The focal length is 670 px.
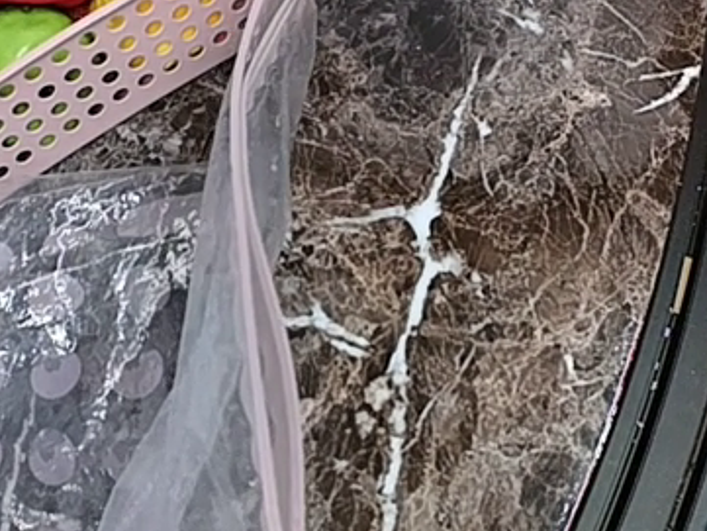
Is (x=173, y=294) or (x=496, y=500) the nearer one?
(x=496, y=500)

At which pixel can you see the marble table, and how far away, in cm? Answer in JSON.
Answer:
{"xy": [502, 247], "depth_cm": 29.9}

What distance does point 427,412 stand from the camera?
273mm

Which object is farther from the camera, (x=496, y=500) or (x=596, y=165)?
(x=596, y=165)

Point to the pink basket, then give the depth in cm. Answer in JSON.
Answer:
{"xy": [51, 102], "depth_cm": 29.2}

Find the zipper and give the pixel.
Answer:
(267, 306)

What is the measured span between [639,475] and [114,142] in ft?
0.988

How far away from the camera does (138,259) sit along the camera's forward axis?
309 millimetres

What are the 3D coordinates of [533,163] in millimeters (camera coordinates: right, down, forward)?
(87, -49, 314)

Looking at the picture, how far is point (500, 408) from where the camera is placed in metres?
0.272

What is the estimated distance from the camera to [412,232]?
30.5cm

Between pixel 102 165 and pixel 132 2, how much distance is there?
0.096 meters

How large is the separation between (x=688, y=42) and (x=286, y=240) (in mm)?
254

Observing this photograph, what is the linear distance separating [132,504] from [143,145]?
0.180 meters

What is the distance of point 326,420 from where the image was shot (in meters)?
0.275

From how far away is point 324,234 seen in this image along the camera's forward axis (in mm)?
308

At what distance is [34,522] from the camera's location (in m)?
0.263

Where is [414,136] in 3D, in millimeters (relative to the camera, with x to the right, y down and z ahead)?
(30, -63, 325)

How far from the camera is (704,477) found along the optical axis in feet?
0.829

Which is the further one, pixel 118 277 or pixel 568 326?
pixel 118 277
